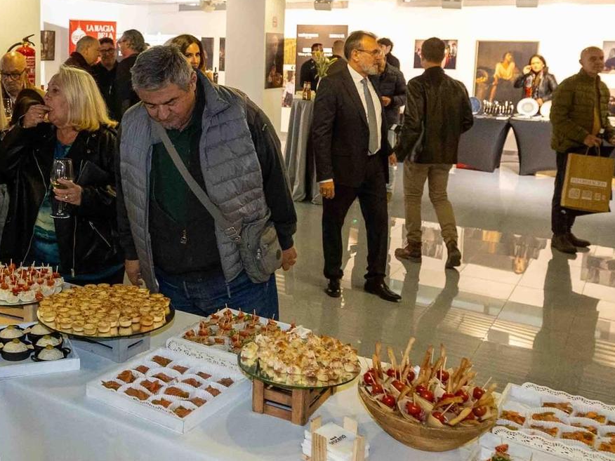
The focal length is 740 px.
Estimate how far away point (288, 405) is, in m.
1.895
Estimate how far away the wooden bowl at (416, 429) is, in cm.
169.4
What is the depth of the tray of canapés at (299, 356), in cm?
191.4
